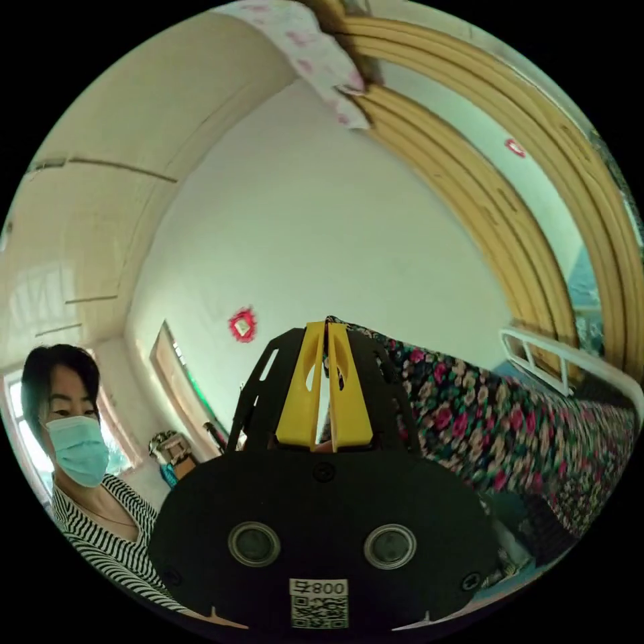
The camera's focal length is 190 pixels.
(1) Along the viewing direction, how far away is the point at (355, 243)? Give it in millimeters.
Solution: 1116mm.
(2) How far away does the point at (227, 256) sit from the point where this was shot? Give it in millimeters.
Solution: 1433mm.
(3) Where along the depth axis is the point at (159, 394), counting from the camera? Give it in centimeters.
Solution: 236.9cm.
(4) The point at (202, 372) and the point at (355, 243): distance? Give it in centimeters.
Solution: 201.8cm.
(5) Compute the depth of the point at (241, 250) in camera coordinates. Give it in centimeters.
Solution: 138.1cm.
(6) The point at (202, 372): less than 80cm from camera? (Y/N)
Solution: N.
